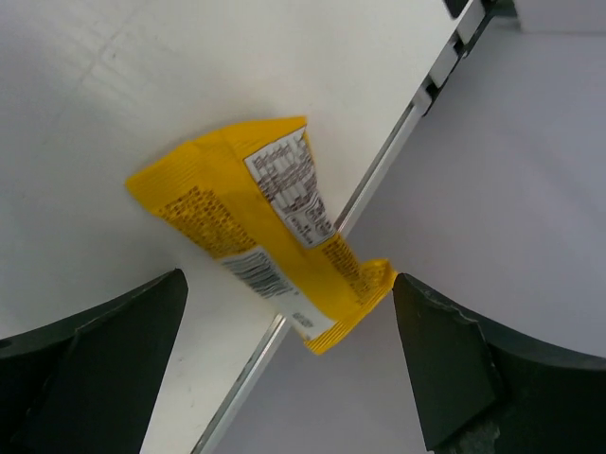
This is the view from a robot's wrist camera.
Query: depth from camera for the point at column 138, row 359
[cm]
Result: 10.5 centimetres from the camera.
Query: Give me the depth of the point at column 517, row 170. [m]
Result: The depth is 0.194 metres.
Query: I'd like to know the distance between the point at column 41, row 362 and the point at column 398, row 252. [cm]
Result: Roughly 18.8 centimetres in a straight line.
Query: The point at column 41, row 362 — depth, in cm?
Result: About 6.6 centimetres from the camera.
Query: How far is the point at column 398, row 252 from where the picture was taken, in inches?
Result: Somewhere near 8.8 inches.
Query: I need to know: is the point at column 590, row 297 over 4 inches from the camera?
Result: Yes.
